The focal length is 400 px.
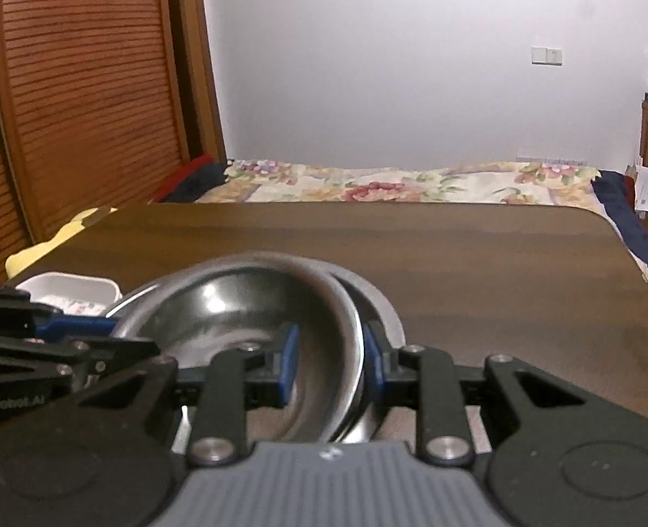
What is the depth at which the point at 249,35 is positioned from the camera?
2.097 m

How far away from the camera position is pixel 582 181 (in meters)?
1.115

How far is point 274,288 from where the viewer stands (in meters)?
0.186

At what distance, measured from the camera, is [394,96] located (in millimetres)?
2017

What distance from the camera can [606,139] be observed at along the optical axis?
66.69 inches

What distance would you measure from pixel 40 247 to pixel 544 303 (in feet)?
2.519

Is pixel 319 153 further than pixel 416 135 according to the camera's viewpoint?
Yes

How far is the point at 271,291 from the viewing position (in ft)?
0.614

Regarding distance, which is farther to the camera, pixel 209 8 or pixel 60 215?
pixel 209 8

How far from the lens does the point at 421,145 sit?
6.891 feet

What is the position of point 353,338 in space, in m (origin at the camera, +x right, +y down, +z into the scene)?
(0.010, 0.026, 0.139)

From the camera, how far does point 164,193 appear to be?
4.122 feet

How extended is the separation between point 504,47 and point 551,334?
2.016 m

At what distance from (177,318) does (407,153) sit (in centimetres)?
213.4

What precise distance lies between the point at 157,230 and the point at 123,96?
883mm

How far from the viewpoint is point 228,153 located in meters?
2.541

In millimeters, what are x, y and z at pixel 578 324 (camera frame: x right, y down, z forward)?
(169, 43, 225)

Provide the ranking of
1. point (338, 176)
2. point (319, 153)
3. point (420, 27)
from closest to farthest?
point (338, 176) < point (420, 27) < point (319, 153)

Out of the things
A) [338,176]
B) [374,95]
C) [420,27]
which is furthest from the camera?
[374,95]

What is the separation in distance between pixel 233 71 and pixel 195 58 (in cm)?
28.1

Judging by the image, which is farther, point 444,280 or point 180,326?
point 444,280

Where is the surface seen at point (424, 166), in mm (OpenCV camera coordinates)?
(562, -540, 2153)

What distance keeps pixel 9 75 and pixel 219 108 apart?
1.812m
